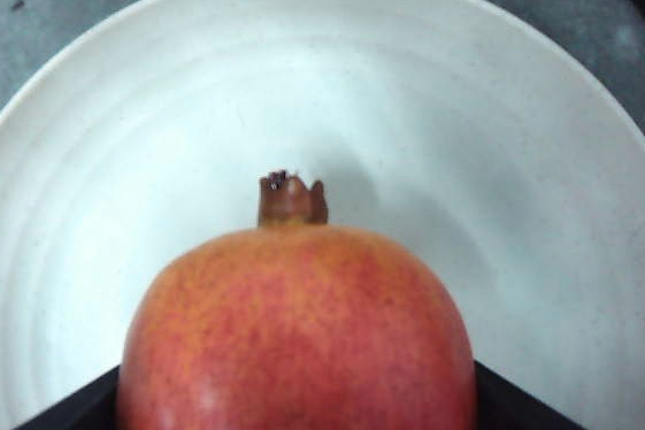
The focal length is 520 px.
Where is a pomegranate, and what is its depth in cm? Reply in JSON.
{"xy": [297, 398], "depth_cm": 8.0}
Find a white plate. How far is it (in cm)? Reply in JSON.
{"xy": [458, 137], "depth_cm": 15.4}
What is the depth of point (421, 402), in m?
0.085
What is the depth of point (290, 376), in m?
0.080
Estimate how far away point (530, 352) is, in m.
0.150
